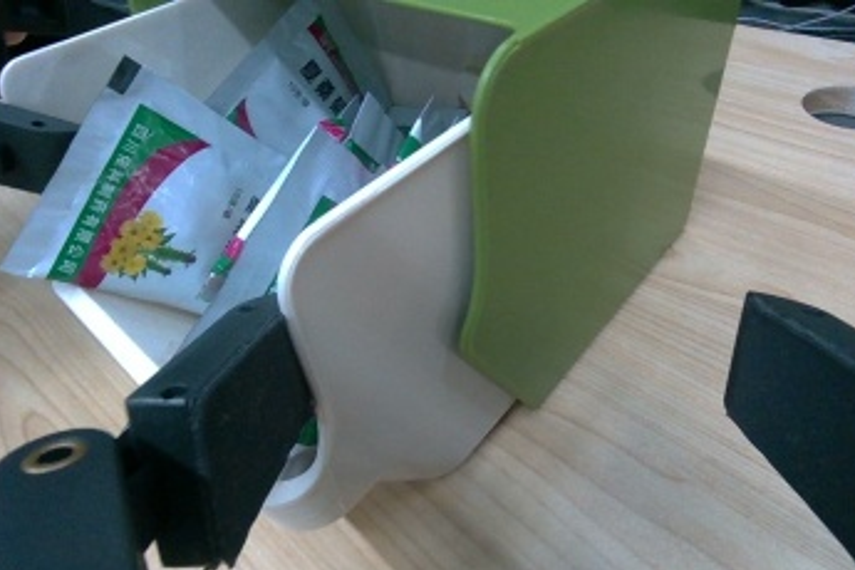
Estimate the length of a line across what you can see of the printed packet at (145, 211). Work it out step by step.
Physical size ≈ 6.2 cm
Endpoints: (101, 289), (206, 106)
Size in the image = √((206 - 101)² + (289 - 106)²) = 211 px
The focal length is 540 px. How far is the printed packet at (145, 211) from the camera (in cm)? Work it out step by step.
Depth = focal length · physical size / size in the image = 540 · 6.2 / 211 = 15.9 cm
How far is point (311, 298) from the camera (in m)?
0.08
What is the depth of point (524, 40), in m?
0.09
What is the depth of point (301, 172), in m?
0.15
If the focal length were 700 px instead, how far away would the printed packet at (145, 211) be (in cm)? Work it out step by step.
Depth = focal length · physical size / size in the image = 700 · 6.2 / 211 = 20.6 cm
